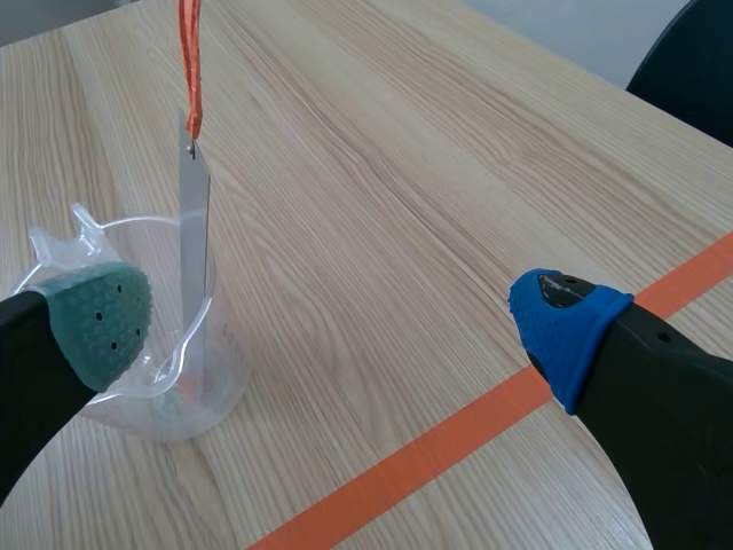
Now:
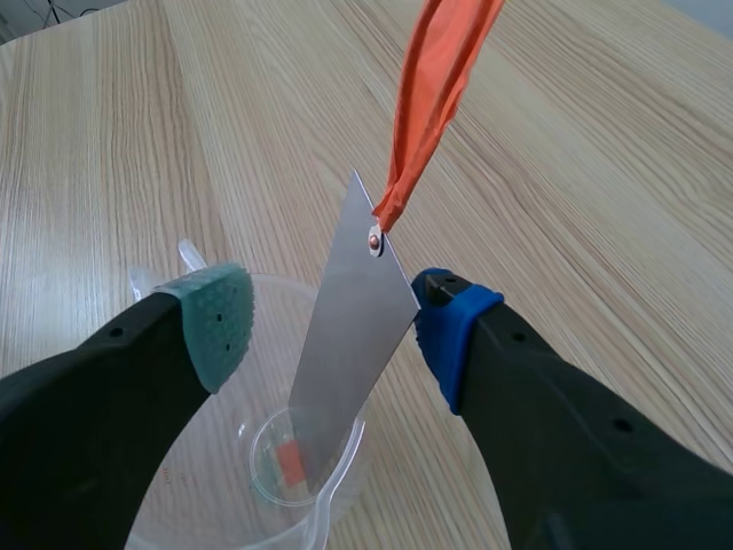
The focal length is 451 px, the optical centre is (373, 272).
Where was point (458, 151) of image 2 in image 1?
[327, 139]
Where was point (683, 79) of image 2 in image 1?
[504, 73]
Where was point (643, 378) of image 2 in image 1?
[465, 288]
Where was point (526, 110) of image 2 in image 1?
[383, 104]
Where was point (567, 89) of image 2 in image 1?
[416, 87]
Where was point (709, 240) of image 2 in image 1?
[517, 186]
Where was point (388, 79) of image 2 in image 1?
[271, 89]
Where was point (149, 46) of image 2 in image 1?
[52, 74]
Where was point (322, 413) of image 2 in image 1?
hidden
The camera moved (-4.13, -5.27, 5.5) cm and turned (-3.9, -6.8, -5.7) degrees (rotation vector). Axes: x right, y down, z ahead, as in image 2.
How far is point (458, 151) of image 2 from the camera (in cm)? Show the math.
In image 1: (327, 139)
Lens distortion: small
Without the rotation = (327, 139) rotated by (3.9, 6.8, 5.7) degrees = (395, 104)
Parallax in x = 395 - 458 = -63 px
Pixels from centre = 395 - 373 = 22 px
Depth = (focal length * move right - pixels from centre * move ahead) / parallax = (451 * (-4.13) - 22 * 5.5) / (-63) = (-1862.63 - 121) / (-63) = -1983.63 / (-63) = 31.5 cm
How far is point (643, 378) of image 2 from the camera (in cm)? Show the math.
In image 1: (465, 288)
Lens distortion: small
Without the rotation = (465, 288) rotated by (3.9, 6.8, 5.7) degrees = (522, 269)
Parallax in x = 522 - 643 = -121 px
Pixels from centre = 522 - 373 = 149 px
Depth = (focal length * move right - pixels from centre * move ahead) / parallax = (451 * (-4.13) - 149 * 5.5) / (-121) = (-1862.63 - 819.5) / (-121) = -2682.13 / (-121) = 22.2 cm
